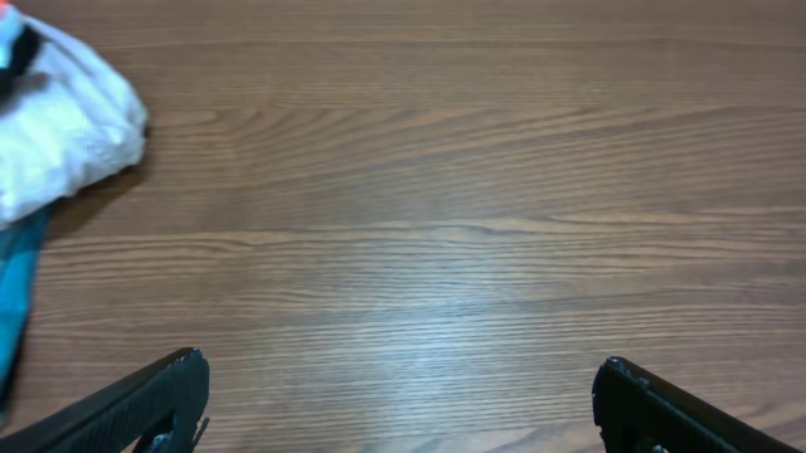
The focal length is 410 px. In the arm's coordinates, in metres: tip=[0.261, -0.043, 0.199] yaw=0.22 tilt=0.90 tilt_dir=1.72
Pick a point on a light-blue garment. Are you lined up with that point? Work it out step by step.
Light-blue garment: pixel (20, 238)
Spot straight below the gripper: (374, 405)
Gap right in the image ≈ -0.262 m
Gap up in the image ≈ 0.109 m
Image right, in the arm's axes = (cos(yaw), sin(yaw)) = (cos(0.22), sin(0.22)) = (0.976, 0.218)
Image up, in the arm's axes = (-sin(yaw), cos(yaw)) = (-0.218, 0.976)
Move = gap right · image right + gap up · image up = -0.262 · (0.976, 0.218) + 0.109 · (-0.218, 0.976) = (-0.279, 0.049) m
Target = tip + move = (0.261, -0.043) + (-0.279, 0.049) = (-0.018, 0.006) m
Distance to move = √((-0.279)² + 0.049²) = 0.283 m
Lined up (within 0.02 m)? 0.283 ≥ 0.02, so no
